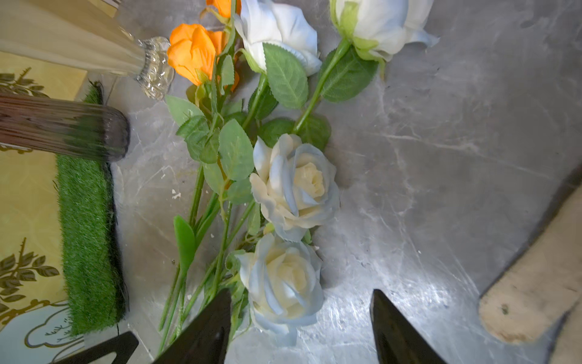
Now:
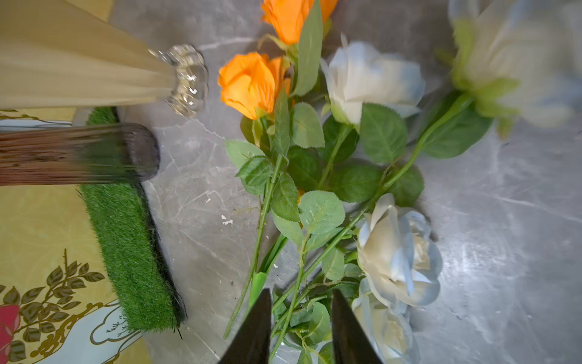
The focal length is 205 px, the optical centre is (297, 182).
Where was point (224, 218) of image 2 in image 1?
[174, 193]
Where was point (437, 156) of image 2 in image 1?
[335, 100]
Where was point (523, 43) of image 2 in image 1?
out of view
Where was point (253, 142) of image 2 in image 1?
[193, 102]
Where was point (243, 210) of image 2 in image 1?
[190, 181]
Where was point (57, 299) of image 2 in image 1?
[1, 289]
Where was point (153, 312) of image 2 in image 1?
[97, 308]
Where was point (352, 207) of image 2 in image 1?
hidden
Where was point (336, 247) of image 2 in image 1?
hidden
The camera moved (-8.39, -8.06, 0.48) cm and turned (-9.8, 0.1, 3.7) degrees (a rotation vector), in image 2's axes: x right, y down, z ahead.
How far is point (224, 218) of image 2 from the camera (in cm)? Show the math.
Match in image 1: (174, 193)
Lens distortion: small
Corrected for the turn = (174, 193) rotated by (9.8, -0.1, -3.7) degrees = (173, 166)
Disparity in y = 166 - 218 = -52 px
Pixels from centre = 166 - 182 = -16 px
Depth = (focal length * move down - pixels from centre * move ahead) / disparity = (205 * (-8.06) - (-16) * 0.48) / (-52) = (-1652.3 - (-7.68)) / (-52) = -1644.62 / (-52) = 31.6 cm
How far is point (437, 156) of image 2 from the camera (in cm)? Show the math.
Match in image 1: (335, 100)
Lens distortion: small
Corrected for the turn = (335, 100) rotated by (9.8, -0.1, -3.7) degrees = (331, 53)
Disparity in x = 331 - 437 = -106 px
Pixels from centre = 331 - 297 = 34 px
Depth = (focal length * move right - pixels from centre * move ahead) / disparity = (205 * (-8.39) - 34 * 0.48) / (-106) = (-1719.95 - 16.32) / (-106) = -1736.27 / (-106) = 16.4 cm
